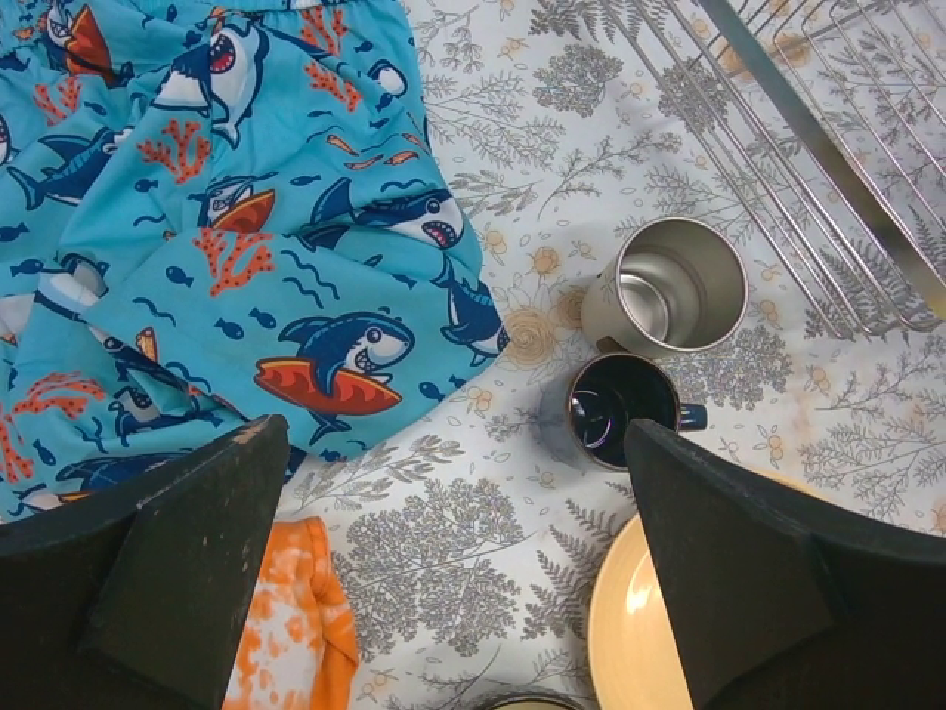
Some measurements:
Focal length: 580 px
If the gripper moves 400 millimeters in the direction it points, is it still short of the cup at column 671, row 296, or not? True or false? false
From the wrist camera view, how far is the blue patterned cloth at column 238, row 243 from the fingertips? approx. 205 millimeters
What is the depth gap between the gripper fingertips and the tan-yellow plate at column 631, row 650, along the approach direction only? approx. 8 millimeters
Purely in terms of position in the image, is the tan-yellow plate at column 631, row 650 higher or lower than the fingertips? lower
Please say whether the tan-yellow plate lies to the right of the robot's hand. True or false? true
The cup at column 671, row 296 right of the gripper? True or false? true
